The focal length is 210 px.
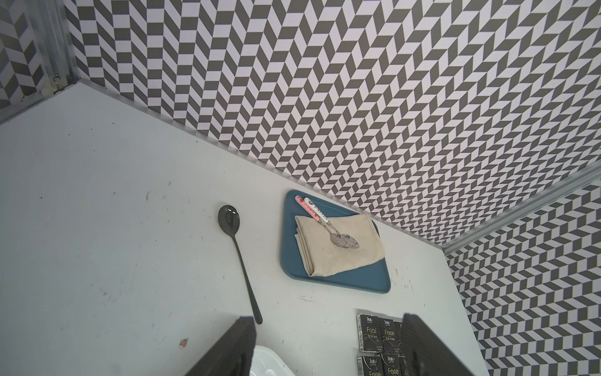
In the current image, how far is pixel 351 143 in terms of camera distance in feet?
1.770

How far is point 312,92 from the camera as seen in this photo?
0.450 meters

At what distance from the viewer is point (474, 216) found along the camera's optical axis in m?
0.760

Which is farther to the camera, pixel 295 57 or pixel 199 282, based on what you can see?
pixel 295 57

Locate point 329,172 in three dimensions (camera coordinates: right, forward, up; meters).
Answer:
(0.046, 0.600, 0.065)

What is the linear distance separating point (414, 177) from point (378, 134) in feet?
0.638

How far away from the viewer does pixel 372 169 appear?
59.9 centimetres

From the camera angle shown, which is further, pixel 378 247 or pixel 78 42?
pixel 378 247

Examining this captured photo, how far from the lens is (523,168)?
2.010ft

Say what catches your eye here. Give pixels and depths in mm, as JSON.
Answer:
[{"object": "blue tray", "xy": [358, 279], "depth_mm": 515}, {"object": "black spoon", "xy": [242, 260], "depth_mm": 396}, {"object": "tan cloth", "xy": [341, 260], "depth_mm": 495}]

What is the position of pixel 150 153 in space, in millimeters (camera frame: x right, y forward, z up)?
(-314, 402, 79)

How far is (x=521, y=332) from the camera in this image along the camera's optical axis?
2.078ft

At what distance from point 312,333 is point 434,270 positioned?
556 mm

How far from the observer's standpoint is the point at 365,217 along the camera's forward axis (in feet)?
2.059

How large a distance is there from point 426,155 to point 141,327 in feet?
2.195

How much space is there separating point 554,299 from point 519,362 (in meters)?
0.204

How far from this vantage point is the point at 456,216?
75.6 centimetres

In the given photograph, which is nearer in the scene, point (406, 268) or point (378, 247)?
point (378, 247)
